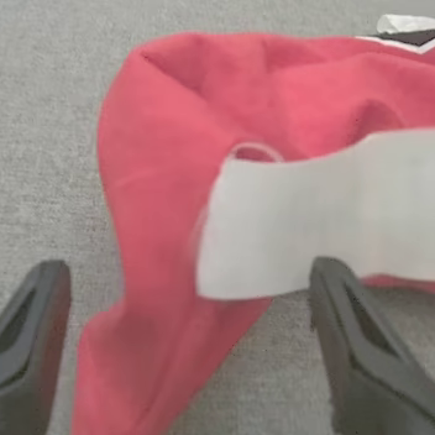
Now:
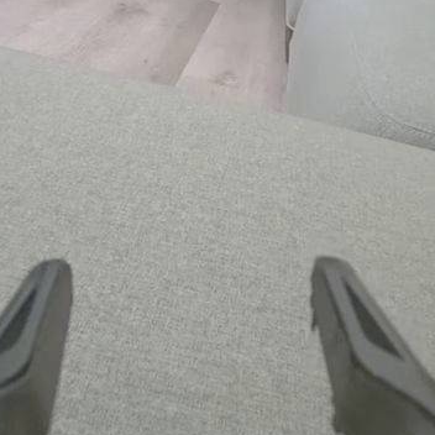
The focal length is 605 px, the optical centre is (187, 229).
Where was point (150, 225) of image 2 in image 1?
[112, 75]
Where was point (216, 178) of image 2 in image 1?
[180, 16]
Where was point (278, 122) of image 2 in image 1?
out of view
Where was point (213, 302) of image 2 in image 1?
hidden
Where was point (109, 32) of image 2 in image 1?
out of view
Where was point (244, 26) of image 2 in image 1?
out of view
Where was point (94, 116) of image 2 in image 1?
out of view
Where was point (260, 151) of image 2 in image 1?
out of view
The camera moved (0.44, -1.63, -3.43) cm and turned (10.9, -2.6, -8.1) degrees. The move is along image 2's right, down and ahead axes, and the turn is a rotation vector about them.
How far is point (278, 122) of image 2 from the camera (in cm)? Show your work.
Same point in image 1: out of view, so can't triangulate
Depth by eye ≈ 44.1 cm
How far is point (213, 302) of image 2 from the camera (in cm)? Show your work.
Same point in image 1: hidden, so can't triangulate
Depth by eye ≈ 25.0 cm
